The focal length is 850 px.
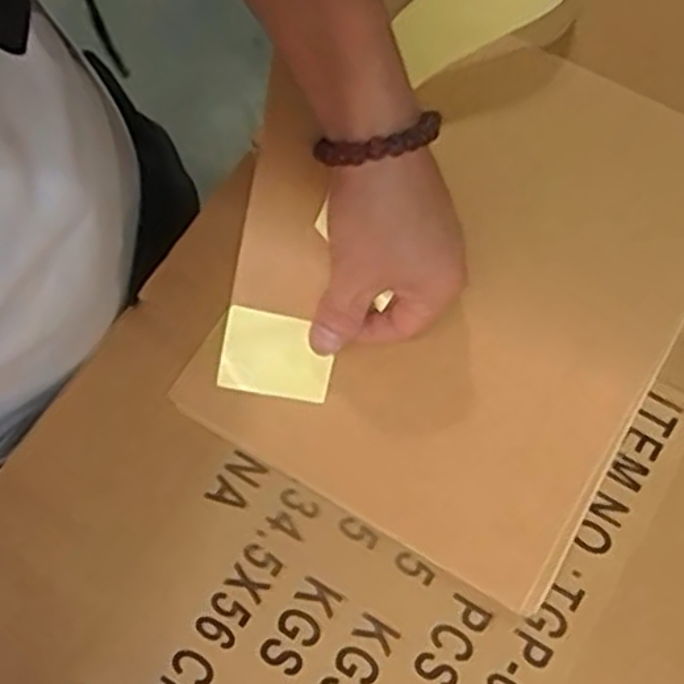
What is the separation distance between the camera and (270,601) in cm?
41.0

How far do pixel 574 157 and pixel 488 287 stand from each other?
0.096m

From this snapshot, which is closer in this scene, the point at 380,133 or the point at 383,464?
the point at 380,133

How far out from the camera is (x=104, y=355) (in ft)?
1.509

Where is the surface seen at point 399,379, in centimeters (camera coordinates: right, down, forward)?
(3.0, 2.1, 45.6)

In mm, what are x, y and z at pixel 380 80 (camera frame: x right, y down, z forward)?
(16, -111, 373)

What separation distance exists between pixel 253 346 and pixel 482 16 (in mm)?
238

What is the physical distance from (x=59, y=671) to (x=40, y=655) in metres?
0.013

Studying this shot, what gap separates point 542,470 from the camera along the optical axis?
17.43 inches

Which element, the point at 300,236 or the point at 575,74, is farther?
the point at 575,74

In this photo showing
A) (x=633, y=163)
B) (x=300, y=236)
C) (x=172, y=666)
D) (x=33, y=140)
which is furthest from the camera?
(x=633, y=163)

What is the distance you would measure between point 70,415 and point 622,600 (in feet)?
0.985

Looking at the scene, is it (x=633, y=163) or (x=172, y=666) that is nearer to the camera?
(x=172, y=666)

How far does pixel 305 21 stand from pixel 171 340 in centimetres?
17.4

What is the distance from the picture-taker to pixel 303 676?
1.302 feet

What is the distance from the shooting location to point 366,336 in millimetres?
448

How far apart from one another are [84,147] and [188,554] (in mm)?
200

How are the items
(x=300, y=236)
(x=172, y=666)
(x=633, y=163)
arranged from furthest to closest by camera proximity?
1. (x=633, y=163)
2. (x=300, y=236)
3. (x=172, y=666)

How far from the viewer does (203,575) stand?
0.412 meters

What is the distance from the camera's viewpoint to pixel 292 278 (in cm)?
44.1

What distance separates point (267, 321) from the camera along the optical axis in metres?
0.443

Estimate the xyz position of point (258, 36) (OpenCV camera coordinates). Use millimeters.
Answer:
(-152, -543, 1558)

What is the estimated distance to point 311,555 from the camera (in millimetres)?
421
